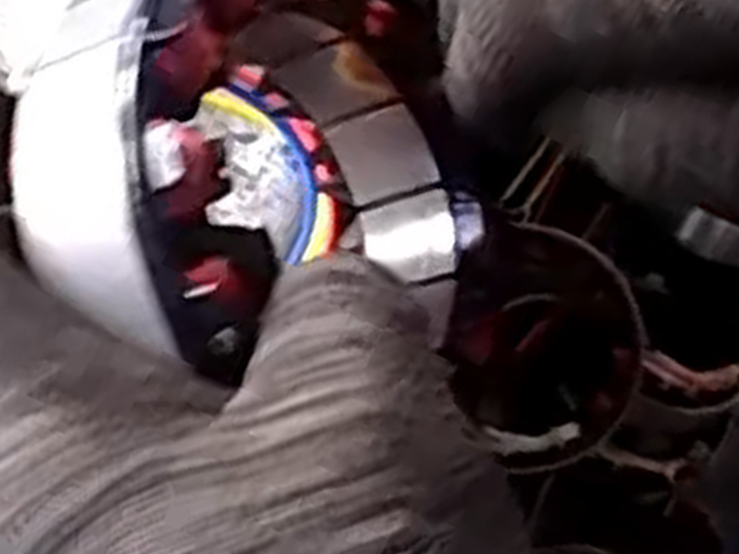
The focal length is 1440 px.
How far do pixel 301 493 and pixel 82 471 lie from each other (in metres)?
0.035

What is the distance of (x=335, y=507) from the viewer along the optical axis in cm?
22.2

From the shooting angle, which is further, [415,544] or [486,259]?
[486,259]

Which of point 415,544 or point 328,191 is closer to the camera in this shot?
point 415,544

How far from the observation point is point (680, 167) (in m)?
0.267

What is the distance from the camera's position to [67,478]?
0.745 ft

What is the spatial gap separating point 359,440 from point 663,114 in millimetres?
91

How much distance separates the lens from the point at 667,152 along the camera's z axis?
267 mm

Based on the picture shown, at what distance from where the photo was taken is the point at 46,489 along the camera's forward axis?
22.7 centimetres

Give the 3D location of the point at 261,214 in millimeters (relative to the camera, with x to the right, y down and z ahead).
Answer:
(-32, -19, 441)

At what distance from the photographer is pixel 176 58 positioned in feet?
0.860

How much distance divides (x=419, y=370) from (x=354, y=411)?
0.015 metres

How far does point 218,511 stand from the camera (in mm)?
222

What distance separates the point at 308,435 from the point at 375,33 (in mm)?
117

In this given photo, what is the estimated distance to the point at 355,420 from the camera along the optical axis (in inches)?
8.85

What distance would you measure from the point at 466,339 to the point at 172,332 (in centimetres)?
9.0

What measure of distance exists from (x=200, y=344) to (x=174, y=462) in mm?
27

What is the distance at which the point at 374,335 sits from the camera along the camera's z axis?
23.5 centimetres

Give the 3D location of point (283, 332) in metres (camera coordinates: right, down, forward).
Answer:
(-0.014, 0.009, 0.240)

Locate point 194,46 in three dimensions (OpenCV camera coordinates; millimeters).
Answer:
(-31, -42, 265)
